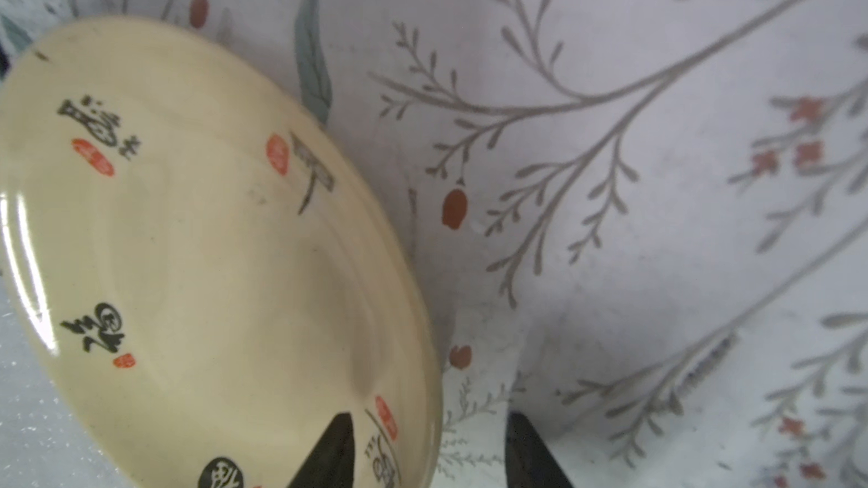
> How much further along its pointing direction must the tool tip go to reach the level of the bare cream plate at (199, 250)? Tell me briefly.
Around 34 millimeters to go.
> Tell me the sideways offset of the bare cream plate at (199, 250) relative to the end effector. Tell me briefly.
About 71 millimeters to the left.
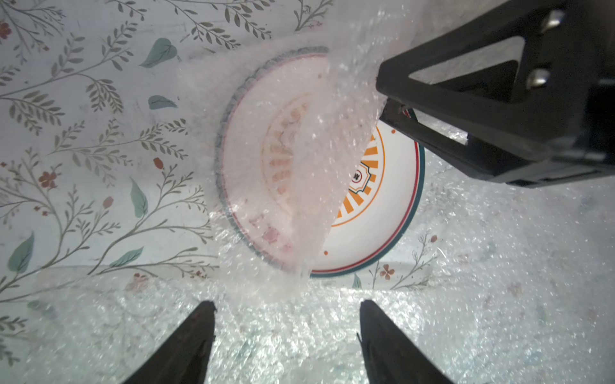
> How much further along its pointing direction must the tool tip go to reach the level of the plate at (267, 108)? Tell me briefly.
Around 135 millimeters to go.
> Tell me the sideways offset of the small dark flower motif at (387, 272) relative to the end effector. Tell me briefly.
About 89 millimeters to the right.
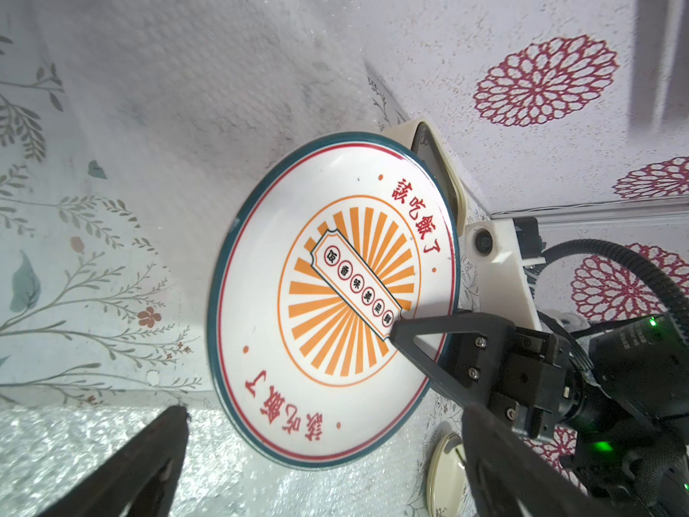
> How much further along its pointing direction must the tool tip go to reach the level of the plate at (339, 257)? Tell me briefly.
Around 91 millimeters to go.
> Tell me the sideways offset of the small dark flower motif at (149, 316) relative to the end effector. Tell me briefly.
About 130 millimeters to the left.
